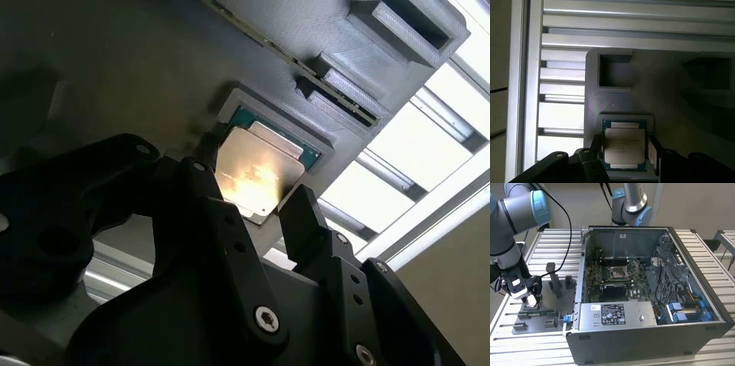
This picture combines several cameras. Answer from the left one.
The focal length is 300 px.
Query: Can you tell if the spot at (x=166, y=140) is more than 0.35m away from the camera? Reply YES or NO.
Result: NO
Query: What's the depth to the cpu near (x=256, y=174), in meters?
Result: 0.149
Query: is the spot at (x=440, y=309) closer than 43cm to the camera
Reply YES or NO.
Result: YES
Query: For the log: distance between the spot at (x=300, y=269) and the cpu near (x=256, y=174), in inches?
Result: 2.0
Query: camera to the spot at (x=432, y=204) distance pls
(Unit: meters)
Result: 0.185
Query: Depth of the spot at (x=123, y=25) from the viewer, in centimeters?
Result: 12.8
